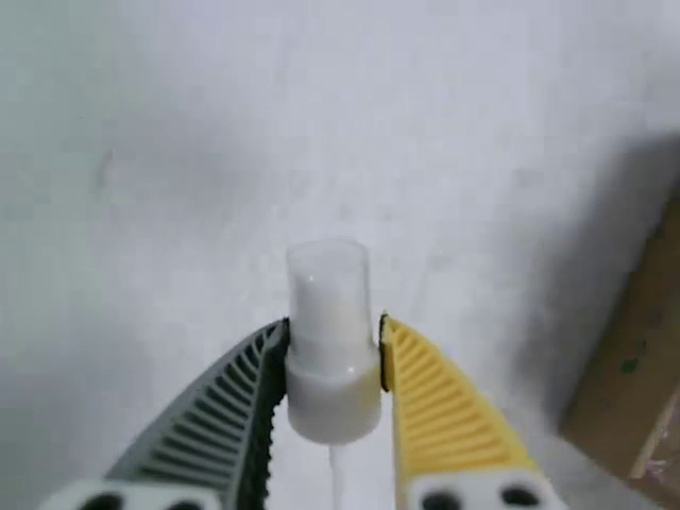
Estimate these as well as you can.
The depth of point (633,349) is 0.194 m.
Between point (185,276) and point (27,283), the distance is 0.065 m.
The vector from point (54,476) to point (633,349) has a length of 0.242 m.
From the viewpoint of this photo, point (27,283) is 0.202 m away.
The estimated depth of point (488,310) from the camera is 0.215 m.
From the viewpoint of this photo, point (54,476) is 0.198 m away.
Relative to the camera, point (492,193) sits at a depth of 0.216 m.
